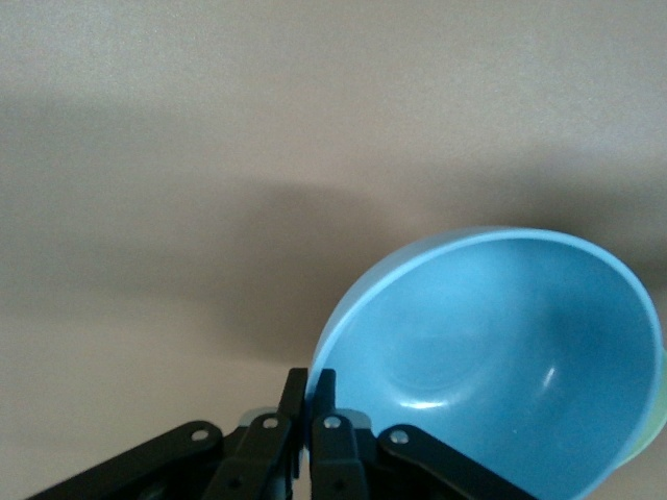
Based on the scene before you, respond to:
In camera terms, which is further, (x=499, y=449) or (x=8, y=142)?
(x=8, y=142)

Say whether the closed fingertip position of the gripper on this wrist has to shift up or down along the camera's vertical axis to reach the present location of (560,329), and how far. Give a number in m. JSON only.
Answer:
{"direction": "up", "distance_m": 0.028}

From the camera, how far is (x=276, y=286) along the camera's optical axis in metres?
0.293

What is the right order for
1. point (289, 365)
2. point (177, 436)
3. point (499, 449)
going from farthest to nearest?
point (289, 365) → point (499, 449) → point (177, 436)

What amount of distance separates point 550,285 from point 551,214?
0.125 m

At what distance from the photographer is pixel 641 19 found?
0.244 m

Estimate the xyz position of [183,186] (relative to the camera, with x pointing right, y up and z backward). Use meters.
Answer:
(-0.102, 0.045, -0.268)

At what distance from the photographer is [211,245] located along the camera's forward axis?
28.1 cm

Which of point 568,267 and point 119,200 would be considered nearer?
point 568,267

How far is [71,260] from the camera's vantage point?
28.1 centimetres

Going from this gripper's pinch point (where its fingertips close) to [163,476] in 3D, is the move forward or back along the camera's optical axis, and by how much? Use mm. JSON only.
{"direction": "back", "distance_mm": 67}

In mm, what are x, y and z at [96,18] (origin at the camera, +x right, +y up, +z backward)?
(-141, 139, -235)

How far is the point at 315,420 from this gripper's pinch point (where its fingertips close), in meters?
0.045

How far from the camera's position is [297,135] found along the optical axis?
26.0 cm

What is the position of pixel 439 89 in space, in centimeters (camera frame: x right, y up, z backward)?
(6.5, 10.4, -25.3)

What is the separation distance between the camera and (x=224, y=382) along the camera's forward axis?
31.8 cm

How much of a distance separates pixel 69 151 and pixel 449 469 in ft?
0.926

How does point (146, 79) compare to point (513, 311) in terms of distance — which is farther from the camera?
point (146, 79)

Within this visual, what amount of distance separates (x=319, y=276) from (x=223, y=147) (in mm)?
109

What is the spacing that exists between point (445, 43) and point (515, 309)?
0.543 feet

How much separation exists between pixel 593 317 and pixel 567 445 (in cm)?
5.8

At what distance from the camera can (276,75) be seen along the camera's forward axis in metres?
0.248

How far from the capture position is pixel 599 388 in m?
0.171

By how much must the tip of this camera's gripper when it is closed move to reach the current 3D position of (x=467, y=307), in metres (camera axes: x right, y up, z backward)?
(0.073, 0.037, -0.029)

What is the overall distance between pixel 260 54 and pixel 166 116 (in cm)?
7.0

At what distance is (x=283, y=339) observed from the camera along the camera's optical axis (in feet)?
1.006

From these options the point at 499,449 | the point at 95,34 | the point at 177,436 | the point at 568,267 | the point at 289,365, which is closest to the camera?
the point at 177,436
